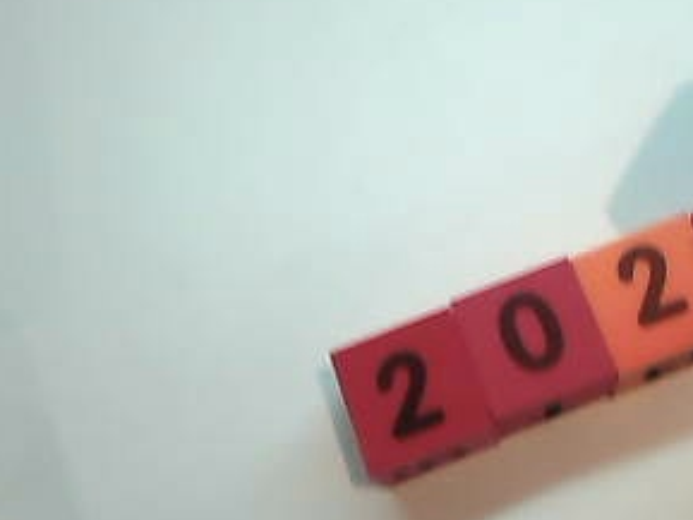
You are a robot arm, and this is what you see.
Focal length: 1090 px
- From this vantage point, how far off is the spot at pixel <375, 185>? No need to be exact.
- about 50 cm
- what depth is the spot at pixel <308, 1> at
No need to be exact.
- about 54 cm
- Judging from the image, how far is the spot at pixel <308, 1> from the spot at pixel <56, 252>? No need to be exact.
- about 17 cm
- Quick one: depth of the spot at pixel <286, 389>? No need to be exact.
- about 48 cm
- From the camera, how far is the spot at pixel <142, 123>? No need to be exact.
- about 53 cm
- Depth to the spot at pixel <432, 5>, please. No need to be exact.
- about 52 cm
